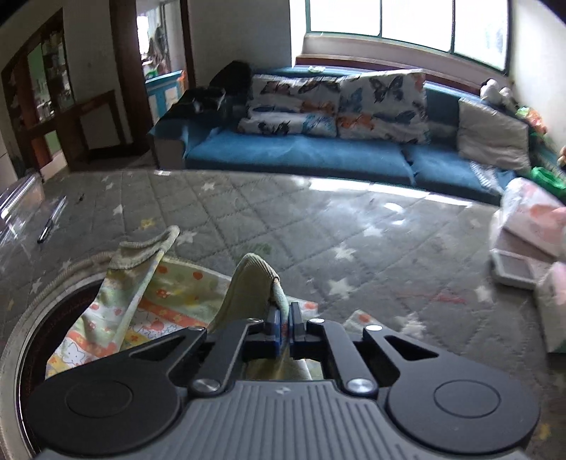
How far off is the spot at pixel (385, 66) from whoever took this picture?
It's about 1562 mm away.

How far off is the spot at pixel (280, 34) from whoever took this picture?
It's about 1390 mm away.

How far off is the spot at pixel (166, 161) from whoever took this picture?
It's about 1269 mm away.

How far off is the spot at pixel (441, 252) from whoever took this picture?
It's about 257 mm away.

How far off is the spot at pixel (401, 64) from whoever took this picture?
It's about 1700 mm away.

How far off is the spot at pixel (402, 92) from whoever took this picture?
It's about 1294 mm away.

